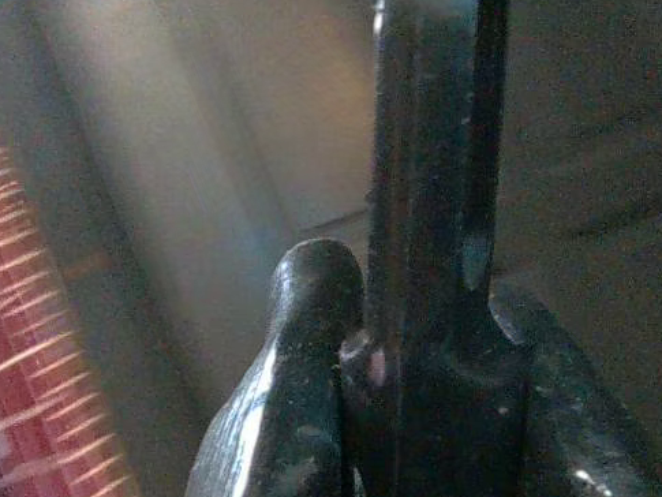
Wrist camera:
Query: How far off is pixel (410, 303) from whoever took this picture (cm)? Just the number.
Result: 5.7
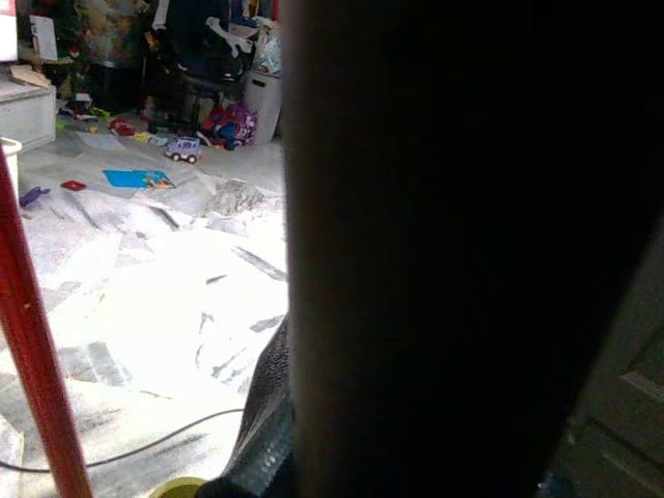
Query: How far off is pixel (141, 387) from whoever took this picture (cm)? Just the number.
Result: 100.7
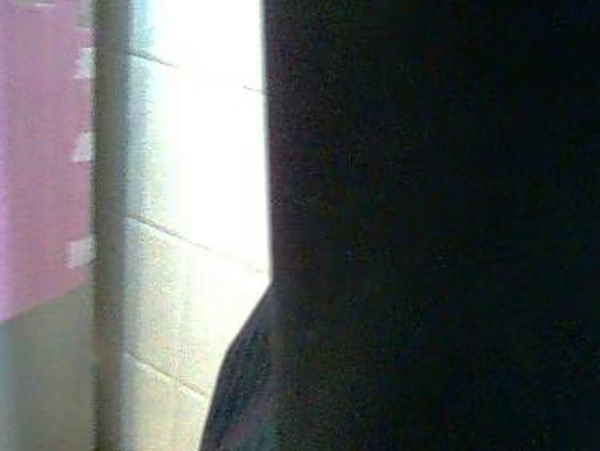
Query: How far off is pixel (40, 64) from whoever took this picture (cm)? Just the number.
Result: 69.4
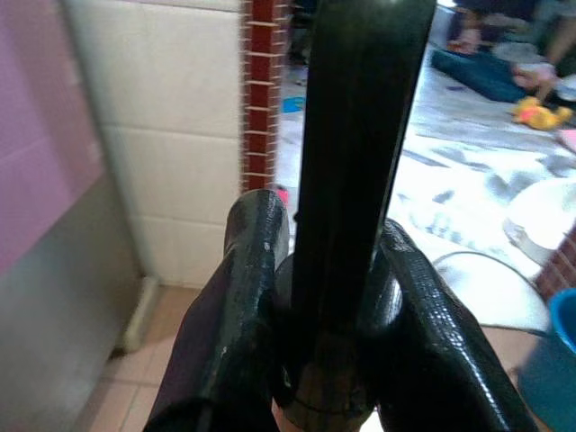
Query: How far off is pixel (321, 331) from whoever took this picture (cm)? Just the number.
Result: 6.0
